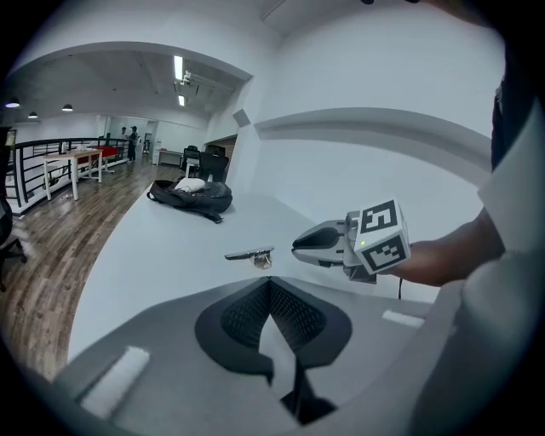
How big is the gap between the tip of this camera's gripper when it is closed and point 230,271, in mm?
227

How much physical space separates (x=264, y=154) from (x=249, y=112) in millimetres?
563

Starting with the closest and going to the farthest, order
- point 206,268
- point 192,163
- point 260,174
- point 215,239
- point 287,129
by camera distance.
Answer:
1. point 206,268
2. point 215,239
3. point 287,129
4. point 260,174
5. point 192,163

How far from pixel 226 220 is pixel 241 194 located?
0.466m

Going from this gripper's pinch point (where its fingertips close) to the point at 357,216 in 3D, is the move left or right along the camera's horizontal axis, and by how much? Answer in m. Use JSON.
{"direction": "right", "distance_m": 0.134}

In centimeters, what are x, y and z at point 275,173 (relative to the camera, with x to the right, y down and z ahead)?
(4.6, -42.3, 126.1)

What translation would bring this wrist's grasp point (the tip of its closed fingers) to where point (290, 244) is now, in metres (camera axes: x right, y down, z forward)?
(0.069, 0.062, 0.378)

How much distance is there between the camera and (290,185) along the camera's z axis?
1090 mm

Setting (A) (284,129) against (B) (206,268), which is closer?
(B) (206,268)

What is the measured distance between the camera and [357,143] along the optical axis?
0.644m

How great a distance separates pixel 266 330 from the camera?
187 millimetres

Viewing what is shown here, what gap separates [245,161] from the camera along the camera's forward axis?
5.054 ft

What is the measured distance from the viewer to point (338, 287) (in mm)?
325

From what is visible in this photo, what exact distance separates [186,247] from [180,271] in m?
0.084

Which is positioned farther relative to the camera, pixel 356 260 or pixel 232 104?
pixel 232 104

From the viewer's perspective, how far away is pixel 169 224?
365mm

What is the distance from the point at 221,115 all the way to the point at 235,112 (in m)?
2.521

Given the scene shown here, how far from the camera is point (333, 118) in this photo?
712 millimetres

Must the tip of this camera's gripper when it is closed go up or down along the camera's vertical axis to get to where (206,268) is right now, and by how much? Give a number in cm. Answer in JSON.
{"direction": "down", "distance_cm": 7.4}

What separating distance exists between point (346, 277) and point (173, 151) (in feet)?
19.559

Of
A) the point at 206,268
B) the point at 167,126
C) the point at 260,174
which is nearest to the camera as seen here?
the point at 206,268

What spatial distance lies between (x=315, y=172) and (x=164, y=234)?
942 mm

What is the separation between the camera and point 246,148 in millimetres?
1483

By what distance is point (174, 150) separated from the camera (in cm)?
394.0

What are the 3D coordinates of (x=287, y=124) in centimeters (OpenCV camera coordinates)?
(16.3, -89.5, 111.3)

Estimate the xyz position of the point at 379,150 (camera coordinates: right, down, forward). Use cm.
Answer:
(60.3, -36.2, 54.5)

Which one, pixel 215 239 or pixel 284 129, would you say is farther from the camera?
pixel 284 129
